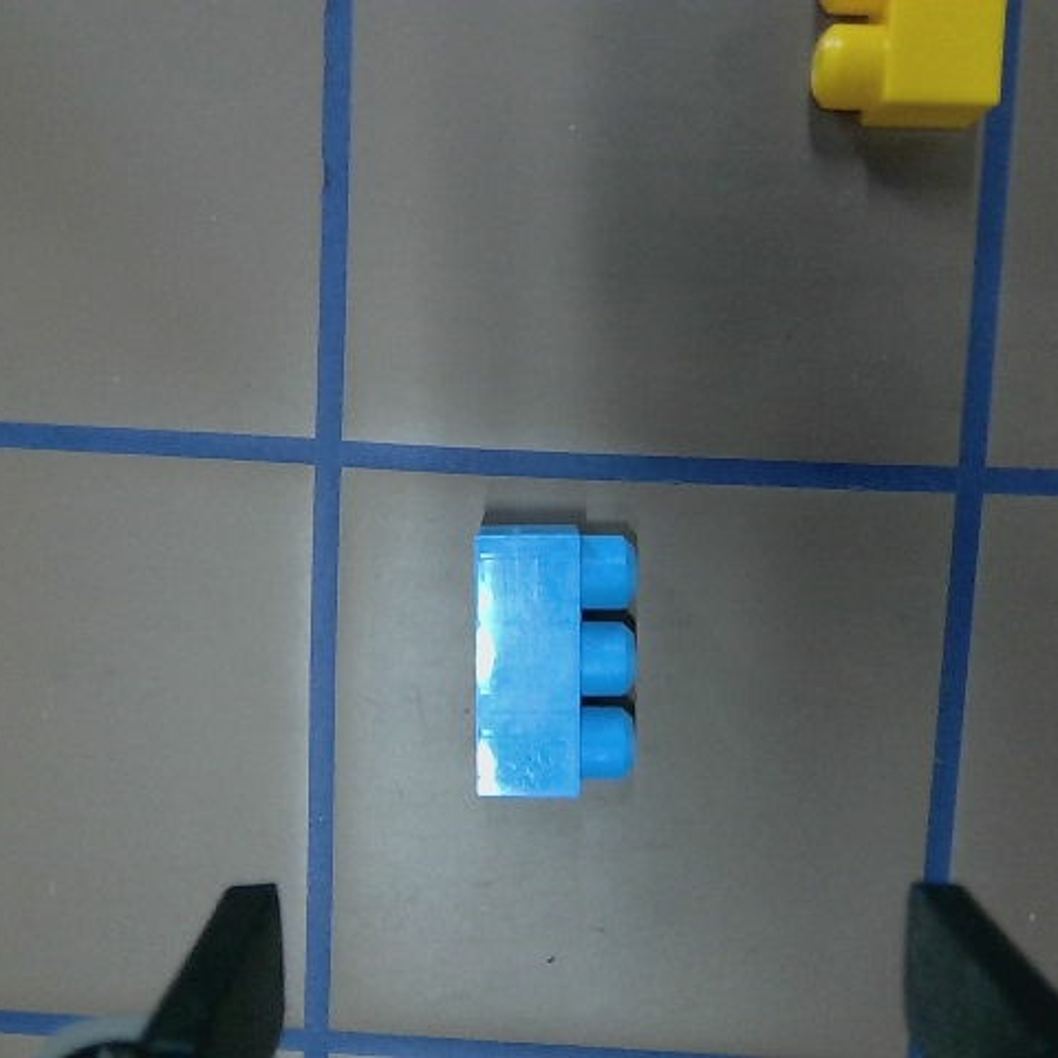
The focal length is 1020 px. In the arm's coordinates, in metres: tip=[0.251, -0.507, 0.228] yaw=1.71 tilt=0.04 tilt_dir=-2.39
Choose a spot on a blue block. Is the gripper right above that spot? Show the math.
Blue block: pixel (547, 655)
Going straight down, the gripper lands at: (575, 650)
Error right in the picture ≈ -0.010 m
Error up in the picture ≈ -0.002 m
Picture right, in the arm's axes = (cos(yaw), sin(yaw)) = (cos(1.71), sin(1.71)) = (-0.139, 0.990)
Picture up, in the arm's axes = (-sin(yaw), cos(yaw)) = (-0.990, -0.139)
Move = error right × picture right + error up × picture up = -0.010 × (-0.139, 0.990) + (-0.002) × (-0.990, -0.139) = (0.003, -0.010) m
Target = tip + move = (0.251, -0.507) + (0.003, -0.010) = (0.254, -0.517) m
Length of the move = √(0.003² + (-0.010)²) = 0.010 m
Lined up (within 0.02 m)? 0.010 < 0.02, so yes
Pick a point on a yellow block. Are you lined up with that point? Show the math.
Yellow block: pixel (920, 65)
Going straight down, the gripper lands at: (575, 650)
Error right in the picture ≈ 0.116 m
Error up in the picture ≈ 0.195 m
Picture right, in the arm's axes = (cos(yaw), sin(yaw)) = (cos(1.71), sin(1.71)) = (-0.139, 0.990)
Picture up, in the arm's axes = (-sin(yaw), cos(yaw)) = (-0.990, -0.139)
Move = error right × picture right + error up × picture up = 0.116 × (-0.139, 0.990) + 0.195 × (-0.990, -0.139) = (-0.209, 0.088) m
Target = tip + move = (0.251, -0.507) + (-0.209, 0.088) = (0.042, -0.419) m
Length of the move = √((-0.209)² + 0.088²) = 0.227 m
Lined up (within 0.02 m)? 0.227 ≥ 0.02, so no
